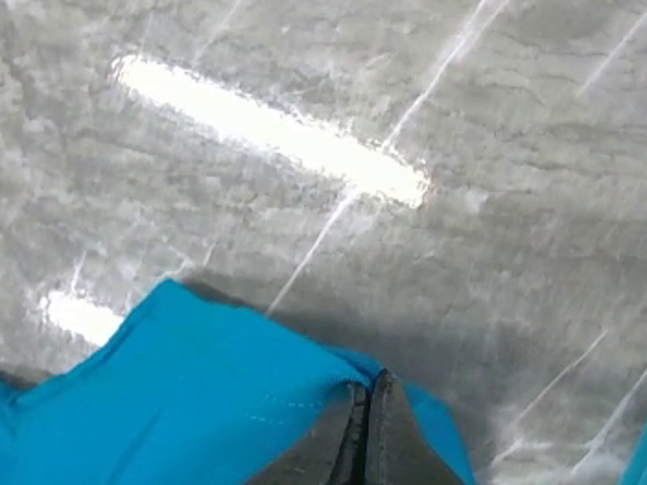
Please tell me the depth of the surface at (236, 233) as seen from the camera. In mm, please. No need to be exact.
about 271 mm
Can you tell me whether the surface at (618, 279) or the surface at (227, 461) is closer to the camera?
the surface at (618, 279)
How far away does the surface at (483, 349) sit from the point where this was shot? In mm, please. No need to be exact.
about 240 mm
